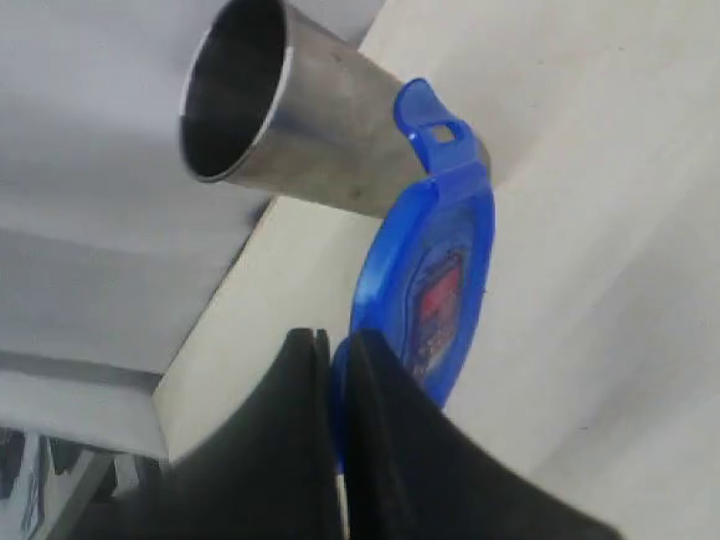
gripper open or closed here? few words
Closed, or nearly so
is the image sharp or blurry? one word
Blurry
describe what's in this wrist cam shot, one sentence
A dark gripper is at a flat blue oval object with a tab on one end, in front of a shiny metal cup on a pale surface.
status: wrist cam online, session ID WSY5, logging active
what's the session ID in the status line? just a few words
WSY5
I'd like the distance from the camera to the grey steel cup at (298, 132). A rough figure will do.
25 cm
